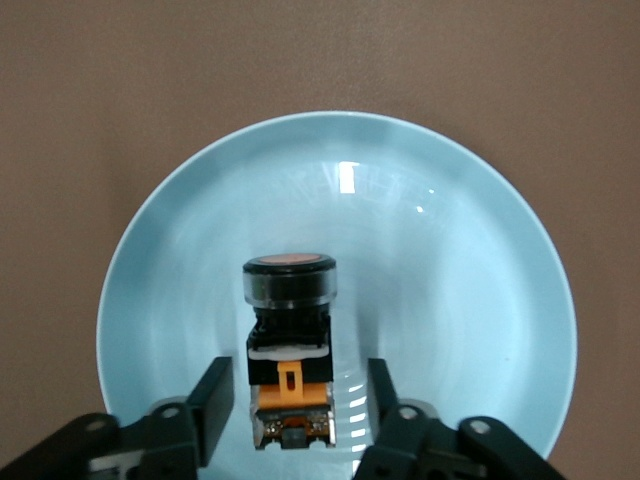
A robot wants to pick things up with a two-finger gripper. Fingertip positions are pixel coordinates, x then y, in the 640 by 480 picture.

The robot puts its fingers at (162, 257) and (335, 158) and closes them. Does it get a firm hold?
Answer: No

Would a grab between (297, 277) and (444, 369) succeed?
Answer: No

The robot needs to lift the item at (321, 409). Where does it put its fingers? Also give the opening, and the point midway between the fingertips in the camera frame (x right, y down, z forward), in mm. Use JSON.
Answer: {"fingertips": [[233, 335], [359, 335]], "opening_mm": 52, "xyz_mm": [-11, 38, 160]}

